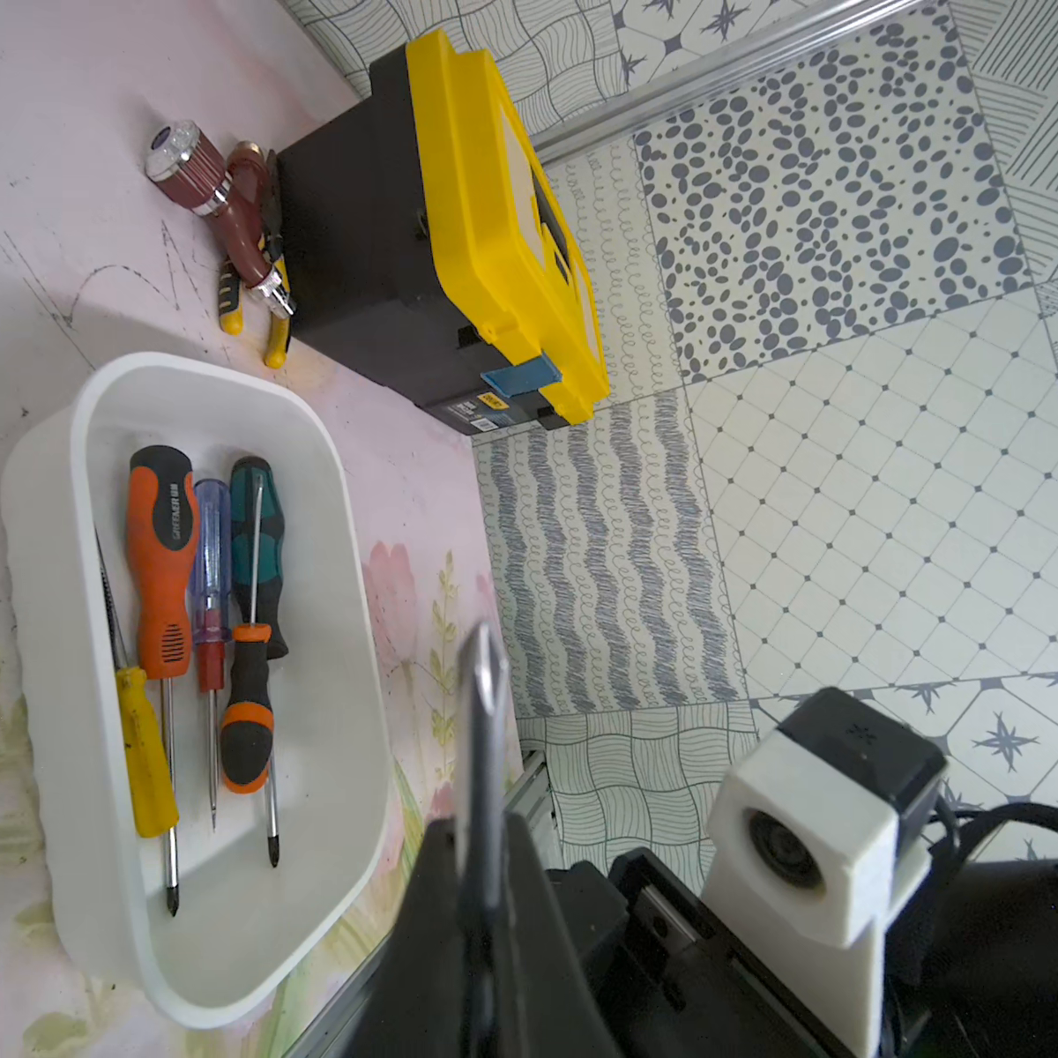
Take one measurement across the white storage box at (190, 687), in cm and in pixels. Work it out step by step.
Real span ≈ 16.6 cm
Edges: (29, 710), (375, 661)
Span in pixels = √((375 − 29)² + (710 − 661)²) = 349 px
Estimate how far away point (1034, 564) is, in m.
0.592
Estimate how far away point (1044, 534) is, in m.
0.589
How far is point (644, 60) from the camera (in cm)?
71.0
